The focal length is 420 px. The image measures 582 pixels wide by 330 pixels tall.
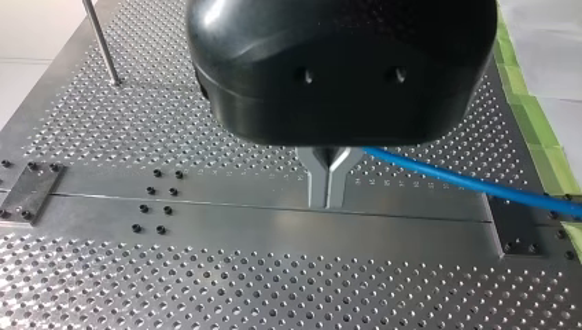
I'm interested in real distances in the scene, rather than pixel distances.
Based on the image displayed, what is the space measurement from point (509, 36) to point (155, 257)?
2.527 ft

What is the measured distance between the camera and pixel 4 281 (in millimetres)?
469

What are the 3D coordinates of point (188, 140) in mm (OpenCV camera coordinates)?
(-159, -55, 620)

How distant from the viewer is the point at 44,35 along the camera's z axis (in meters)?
1.732

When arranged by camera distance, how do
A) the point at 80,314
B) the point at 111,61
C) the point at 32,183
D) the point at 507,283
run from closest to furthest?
the point at 80,314, the point at 507,283, the point at 32,183, the point at 111,61

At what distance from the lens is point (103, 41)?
2.118 ft

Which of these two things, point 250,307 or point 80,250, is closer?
point 250,307

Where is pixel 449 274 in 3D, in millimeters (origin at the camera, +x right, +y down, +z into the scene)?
(179, 112, 488)

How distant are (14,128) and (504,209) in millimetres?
708

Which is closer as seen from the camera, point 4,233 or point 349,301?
point 349,301

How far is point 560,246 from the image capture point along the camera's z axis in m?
0.515

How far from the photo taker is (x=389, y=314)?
1.496 feet

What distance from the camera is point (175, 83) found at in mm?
706

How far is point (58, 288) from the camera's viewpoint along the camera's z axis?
1.529 feet

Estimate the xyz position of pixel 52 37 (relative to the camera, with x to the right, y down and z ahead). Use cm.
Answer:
(-101.2, -58.4, 174.2)

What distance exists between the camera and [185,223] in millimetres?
525

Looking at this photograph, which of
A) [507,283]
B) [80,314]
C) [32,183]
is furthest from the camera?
[32,183]

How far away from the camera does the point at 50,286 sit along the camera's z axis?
0.467 meters

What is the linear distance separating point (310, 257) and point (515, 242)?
0.252 meters

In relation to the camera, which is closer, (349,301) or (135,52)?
(349,301)

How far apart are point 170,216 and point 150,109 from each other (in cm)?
21.8

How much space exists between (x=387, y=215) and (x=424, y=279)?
0.095 metres

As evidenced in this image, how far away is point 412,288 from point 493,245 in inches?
4.91
